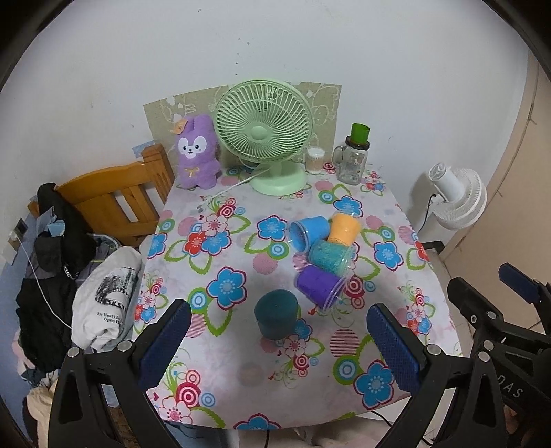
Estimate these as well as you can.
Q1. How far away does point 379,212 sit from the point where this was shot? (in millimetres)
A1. 549 mm.

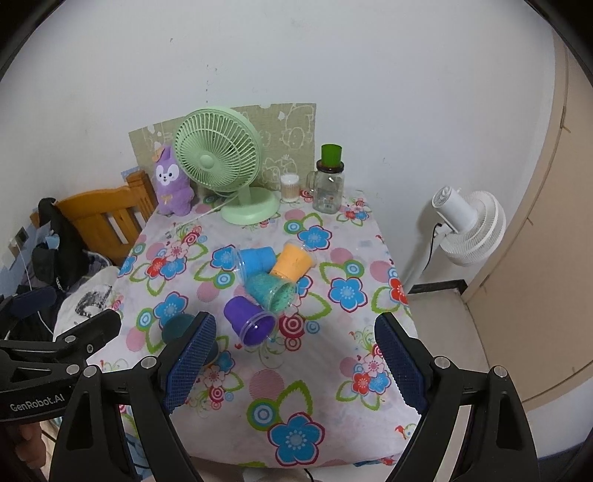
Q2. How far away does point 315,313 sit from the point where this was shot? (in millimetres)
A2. 423 mm.

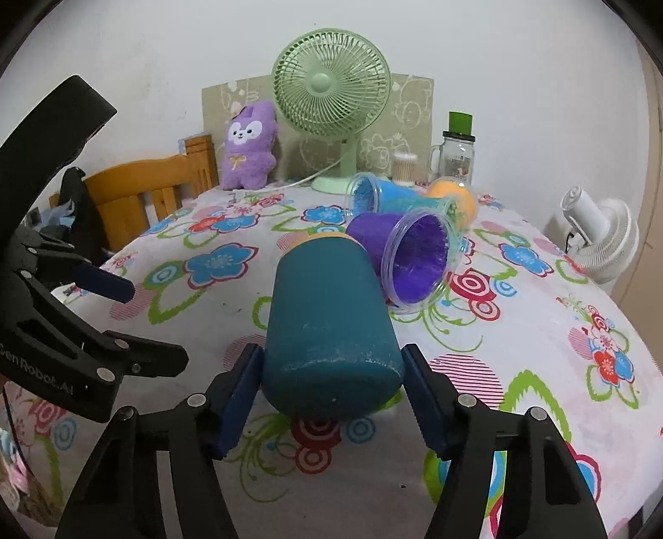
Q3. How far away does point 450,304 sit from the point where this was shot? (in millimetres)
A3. 199 mm.

